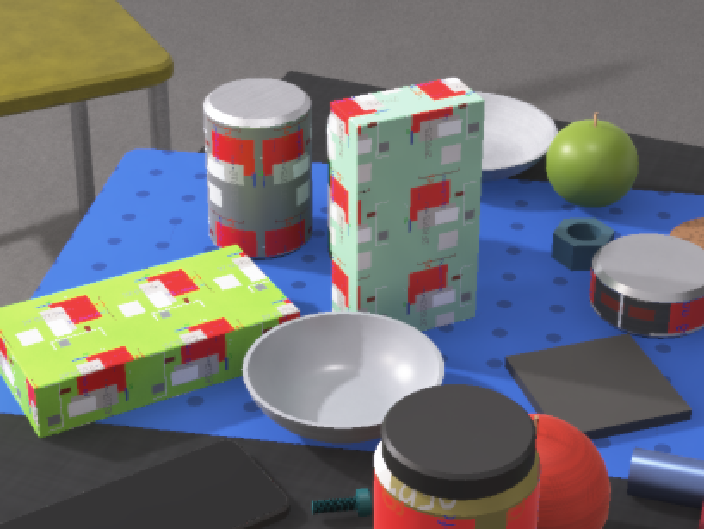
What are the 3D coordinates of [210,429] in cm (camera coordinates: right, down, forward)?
(-8.4, 9.8, 95.9)

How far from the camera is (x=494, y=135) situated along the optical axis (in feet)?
4.194

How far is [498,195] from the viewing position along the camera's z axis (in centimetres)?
120.6

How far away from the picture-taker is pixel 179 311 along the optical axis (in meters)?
1.002

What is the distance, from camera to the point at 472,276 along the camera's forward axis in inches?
41.08

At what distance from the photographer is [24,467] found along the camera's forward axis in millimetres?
929

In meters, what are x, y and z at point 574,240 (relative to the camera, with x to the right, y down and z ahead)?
(0.155, -0.017, 1.108)

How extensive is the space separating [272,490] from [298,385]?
0.342 ft

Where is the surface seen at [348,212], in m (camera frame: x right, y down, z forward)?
(-0.002, -0.032, 0.991)

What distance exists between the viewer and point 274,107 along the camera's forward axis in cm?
108.3

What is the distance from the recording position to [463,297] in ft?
3.441

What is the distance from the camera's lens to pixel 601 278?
104.4 cm

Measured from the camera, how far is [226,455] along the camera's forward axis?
0.925 meters

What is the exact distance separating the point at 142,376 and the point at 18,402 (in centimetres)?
8.0
